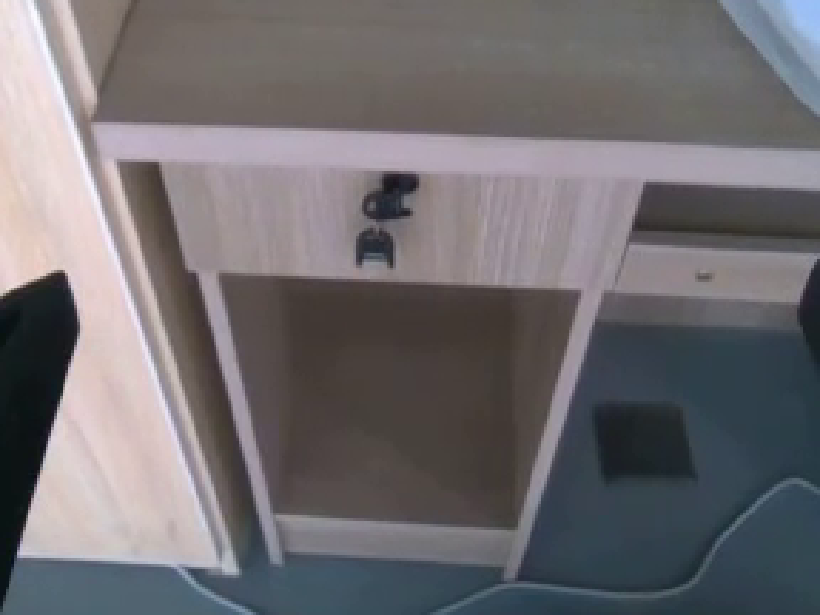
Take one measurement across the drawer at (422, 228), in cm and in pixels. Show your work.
Physical size: about 29.2 cm
Endpoints: (178, 219), (625, 236)
Size in the image = sqrt((625 - 178)^2 + (236 - 219)^2) = 447 px
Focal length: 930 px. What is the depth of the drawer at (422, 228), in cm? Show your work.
Distance from the camera = focal length * physical size / size in the image = 930 * 29.2 / 447 = 60.8 cm
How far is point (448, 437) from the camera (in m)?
1.072
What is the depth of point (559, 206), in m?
0.581
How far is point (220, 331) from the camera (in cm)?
73.9
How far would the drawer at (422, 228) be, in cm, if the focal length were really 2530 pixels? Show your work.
Distance from the camera = focal length * physical size / size in the image = 2530 * 29.2 / 447 = 165.3 cm
